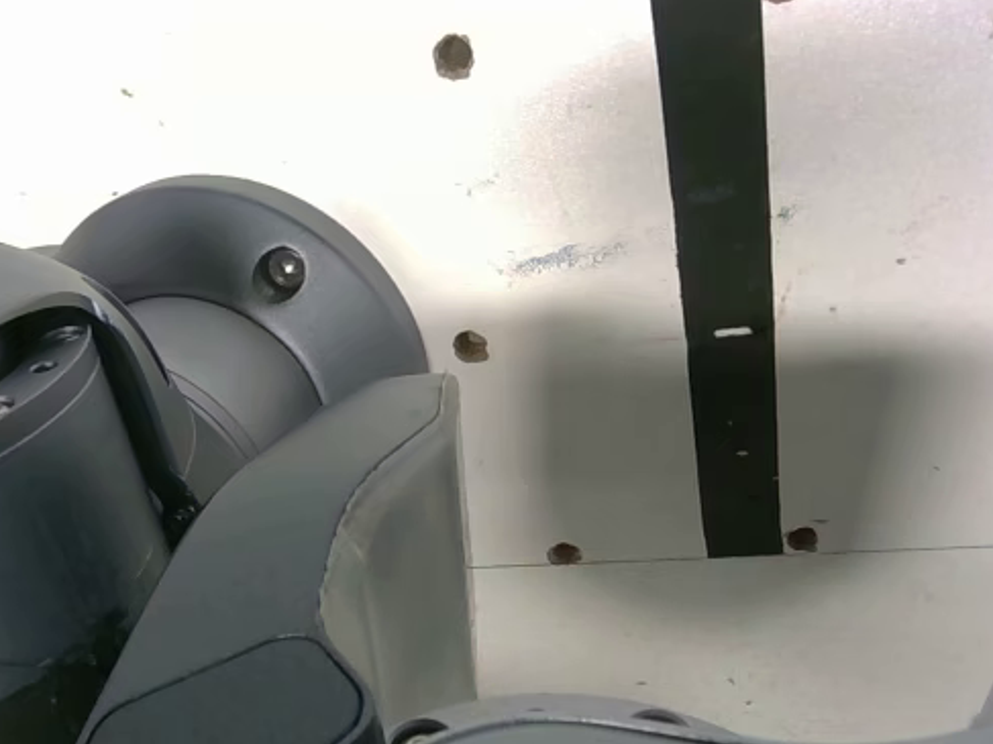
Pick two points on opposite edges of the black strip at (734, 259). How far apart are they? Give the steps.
True span ≈ 2.0 cm
Opposite edges: (677, 262), (770, 258)
Apparent span = sqrt((770 - 677)^2 + (262 - 258)^2) = 93 px
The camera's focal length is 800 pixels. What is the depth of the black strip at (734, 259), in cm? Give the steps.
Distance = focal length * true span / apparent span = 800 * 2.0 / 93 = 17.2 cm
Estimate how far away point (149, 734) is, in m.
0.07
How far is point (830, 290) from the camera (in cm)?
17.6
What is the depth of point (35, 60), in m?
0.18
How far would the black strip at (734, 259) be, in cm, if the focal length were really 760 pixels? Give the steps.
Distance = focal length * true span / apparent span = 760 * 2.0 / 93 = 16.3 cm
